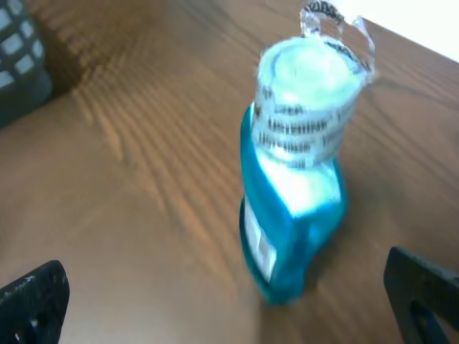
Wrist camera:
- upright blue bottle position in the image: (296, 196)
